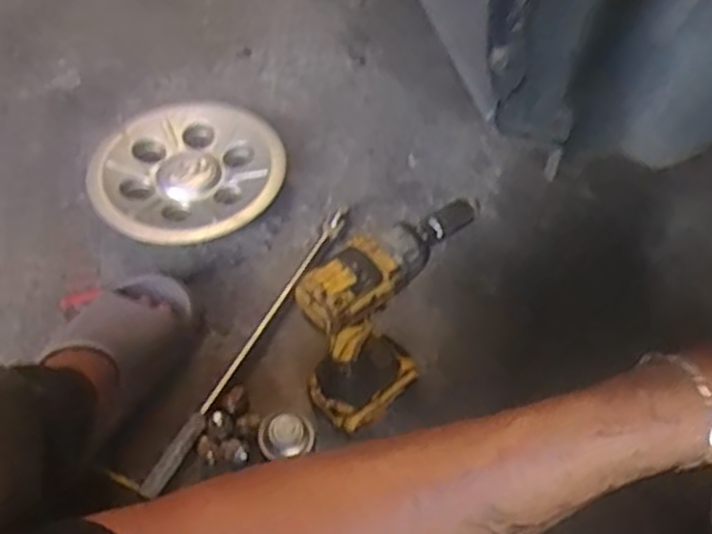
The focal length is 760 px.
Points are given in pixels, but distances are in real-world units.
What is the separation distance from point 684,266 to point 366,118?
49.3 centimetres

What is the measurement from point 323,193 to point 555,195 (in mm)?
330

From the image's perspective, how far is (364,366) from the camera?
0.81 metres

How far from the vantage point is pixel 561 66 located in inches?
22.71

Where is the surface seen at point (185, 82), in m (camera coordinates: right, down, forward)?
(-0.261, -0.283, 1.162)

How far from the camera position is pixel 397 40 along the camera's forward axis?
1255mm

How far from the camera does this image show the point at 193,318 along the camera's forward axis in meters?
0.88

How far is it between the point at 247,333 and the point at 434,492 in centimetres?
59.4

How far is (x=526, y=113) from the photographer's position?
0.61 m

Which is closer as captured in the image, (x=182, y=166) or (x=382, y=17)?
(x=182, y=166)

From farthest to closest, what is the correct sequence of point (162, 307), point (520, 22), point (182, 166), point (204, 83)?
point (204, 83) → point (182, 166) → point (162, 307) → point (520, 22)

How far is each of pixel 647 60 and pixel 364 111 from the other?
551 mm

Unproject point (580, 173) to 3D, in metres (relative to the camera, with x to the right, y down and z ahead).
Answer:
(0.331, -0.137, 1.118)

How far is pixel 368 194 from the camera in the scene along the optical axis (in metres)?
1.04

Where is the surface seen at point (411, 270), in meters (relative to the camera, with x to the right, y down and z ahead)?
(0.050, 0.003, 0.684)

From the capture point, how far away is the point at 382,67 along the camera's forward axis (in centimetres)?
124.7

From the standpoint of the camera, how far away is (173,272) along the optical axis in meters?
0.92

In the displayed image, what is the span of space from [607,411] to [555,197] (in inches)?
31.48

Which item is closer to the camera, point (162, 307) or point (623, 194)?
point (162, 307)

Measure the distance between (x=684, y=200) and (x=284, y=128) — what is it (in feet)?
1.90

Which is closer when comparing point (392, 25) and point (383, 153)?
point (383, 153)

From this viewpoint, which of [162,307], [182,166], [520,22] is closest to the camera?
[520,22]

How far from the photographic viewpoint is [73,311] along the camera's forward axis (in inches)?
34.02
